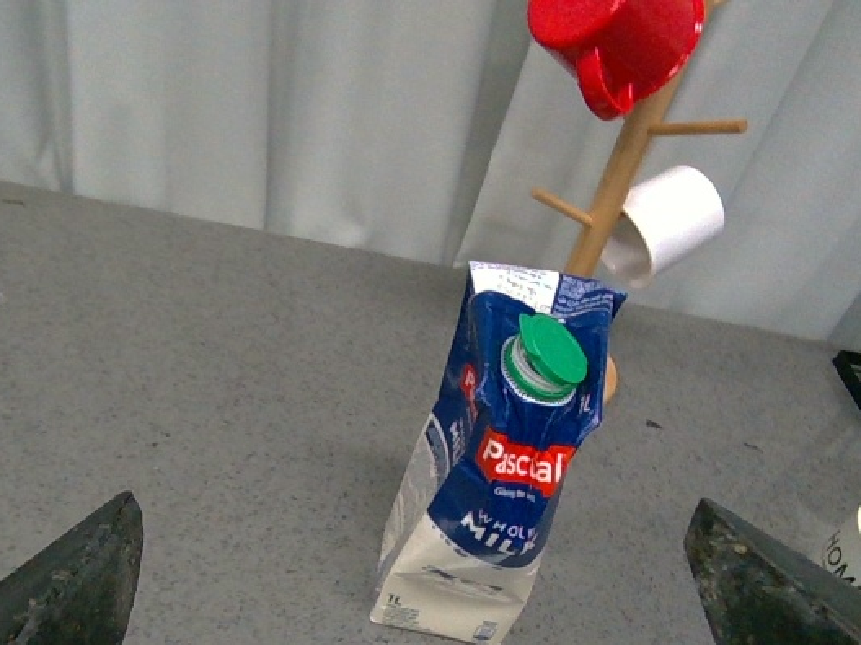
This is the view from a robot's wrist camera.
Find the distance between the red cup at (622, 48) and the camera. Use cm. 34.2 cm
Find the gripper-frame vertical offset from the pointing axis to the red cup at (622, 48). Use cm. up: 6.1 cm
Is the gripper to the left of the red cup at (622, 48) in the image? yes
